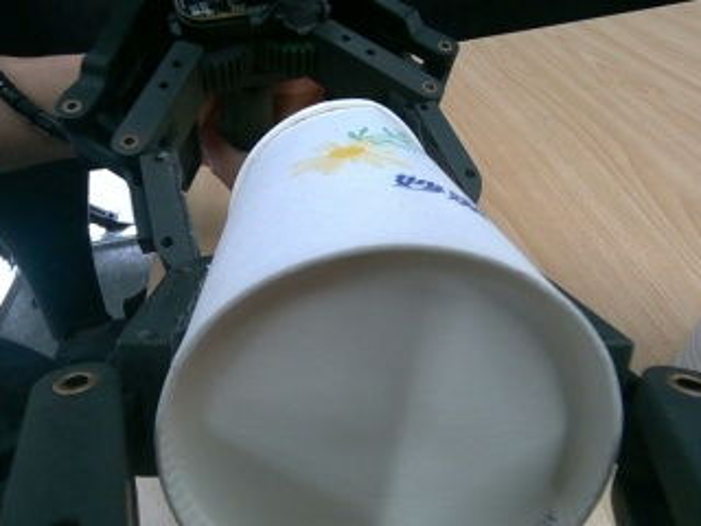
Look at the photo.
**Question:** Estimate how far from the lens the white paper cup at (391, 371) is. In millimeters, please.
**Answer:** 65 millimeters.

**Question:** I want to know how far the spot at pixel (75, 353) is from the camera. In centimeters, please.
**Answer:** 36.1 centimeters.

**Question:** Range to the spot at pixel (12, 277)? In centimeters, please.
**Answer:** 124.9 centimeters.

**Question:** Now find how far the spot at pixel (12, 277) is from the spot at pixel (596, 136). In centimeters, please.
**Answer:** 144.2 centimeters.

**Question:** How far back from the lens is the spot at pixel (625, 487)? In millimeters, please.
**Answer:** 74 millimeters.

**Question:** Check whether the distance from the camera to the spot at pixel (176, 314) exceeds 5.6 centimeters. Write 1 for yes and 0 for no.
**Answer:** 1

